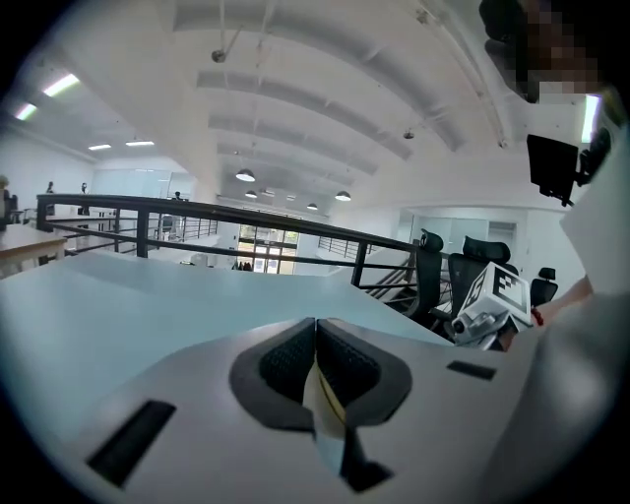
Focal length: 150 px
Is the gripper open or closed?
The gripper's fingertips are together, so it is closed.
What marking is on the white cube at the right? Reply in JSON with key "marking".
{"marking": "black and white square fiducial-style pattern"}
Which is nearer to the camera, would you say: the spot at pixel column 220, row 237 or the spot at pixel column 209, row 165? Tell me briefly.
The spot at pixel column 209, row 165, it seems.
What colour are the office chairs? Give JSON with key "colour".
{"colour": "black"}
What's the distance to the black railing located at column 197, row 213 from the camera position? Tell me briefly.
Depth: 61 centimetres.
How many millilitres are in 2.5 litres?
There are 2500 millilitres in 2.5 litres.
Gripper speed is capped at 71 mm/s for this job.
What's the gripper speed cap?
The gripper speed is capped at 71 mm/s.
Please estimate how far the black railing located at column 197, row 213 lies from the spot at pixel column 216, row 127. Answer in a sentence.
I get 429 centimetres.
